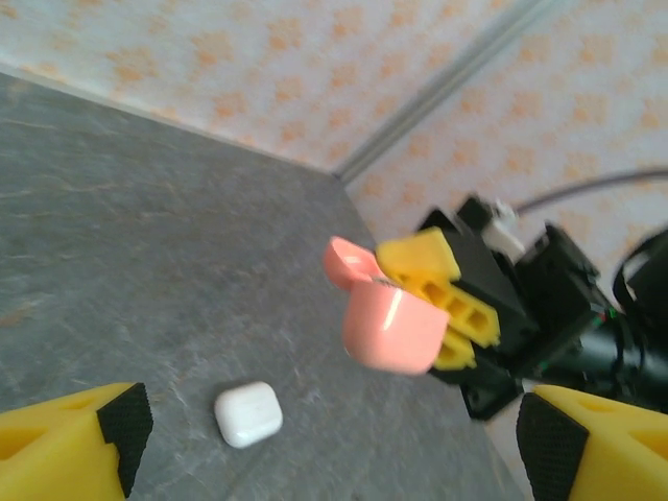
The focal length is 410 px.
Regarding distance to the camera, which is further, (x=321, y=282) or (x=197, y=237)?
(x=321, y=282)

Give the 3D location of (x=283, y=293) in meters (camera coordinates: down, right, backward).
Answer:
(0.050, -0.054, -0.484)

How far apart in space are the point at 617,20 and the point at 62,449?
839mm

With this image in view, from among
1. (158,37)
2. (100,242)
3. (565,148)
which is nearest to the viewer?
(100,242)

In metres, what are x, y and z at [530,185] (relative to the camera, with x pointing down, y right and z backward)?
(-0.112, 0.341, -0.690)

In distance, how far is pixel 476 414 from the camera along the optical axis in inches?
8.95

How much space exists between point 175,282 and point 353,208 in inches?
18.60

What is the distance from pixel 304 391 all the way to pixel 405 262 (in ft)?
0.89

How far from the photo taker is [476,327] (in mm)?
189

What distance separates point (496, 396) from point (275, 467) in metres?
0.21

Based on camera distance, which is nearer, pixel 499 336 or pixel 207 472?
pixel 499 336

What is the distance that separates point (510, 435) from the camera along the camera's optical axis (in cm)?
66.1

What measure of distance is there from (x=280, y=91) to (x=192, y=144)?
166 millimetres

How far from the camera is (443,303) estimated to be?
185 mm

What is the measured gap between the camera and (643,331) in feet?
0.74

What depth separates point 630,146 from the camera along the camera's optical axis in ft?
2.02

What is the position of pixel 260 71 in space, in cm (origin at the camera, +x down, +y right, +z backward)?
(-24.7, -9.4, -56.2)

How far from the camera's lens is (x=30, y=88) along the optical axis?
0.39 meters

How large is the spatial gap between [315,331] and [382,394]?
11.9 centimetres

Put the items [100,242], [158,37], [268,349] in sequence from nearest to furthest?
1. [100,242]
2. [268,349]
3. [158,37]

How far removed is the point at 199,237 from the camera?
0.44m

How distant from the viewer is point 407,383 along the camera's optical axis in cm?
56.9

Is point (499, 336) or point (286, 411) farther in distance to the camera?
point (286, 411)
